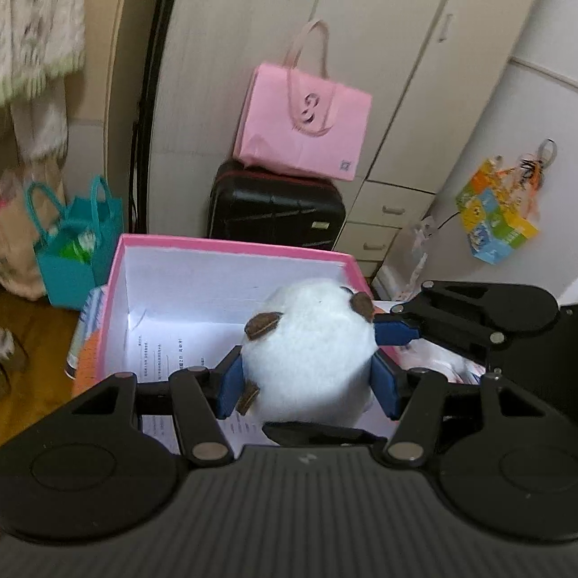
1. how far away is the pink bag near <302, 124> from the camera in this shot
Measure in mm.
That's 784 mm.
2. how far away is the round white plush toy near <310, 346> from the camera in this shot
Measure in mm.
That's 136 mm.
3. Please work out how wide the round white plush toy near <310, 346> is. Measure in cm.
5.7 cm wide.
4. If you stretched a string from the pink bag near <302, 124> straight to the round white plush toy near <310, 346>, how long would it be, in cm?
Just about 76.9 cm.
